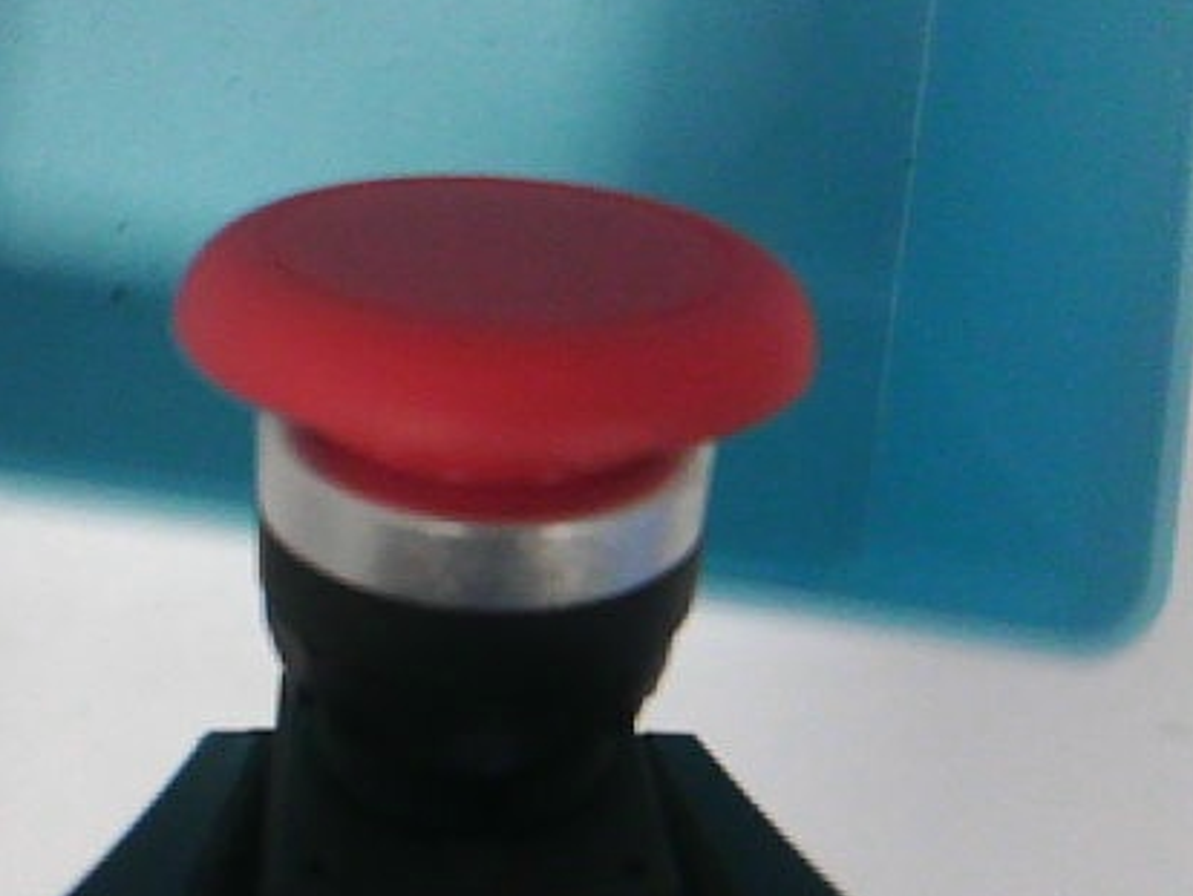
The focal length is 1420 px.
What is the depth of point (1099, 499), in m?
0.226
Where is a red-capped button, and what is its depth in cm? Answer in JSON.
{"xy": [502, 332], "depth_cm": 7.9}
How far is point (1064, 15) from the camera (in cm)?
26.0
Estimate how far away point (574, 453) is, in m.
0.079
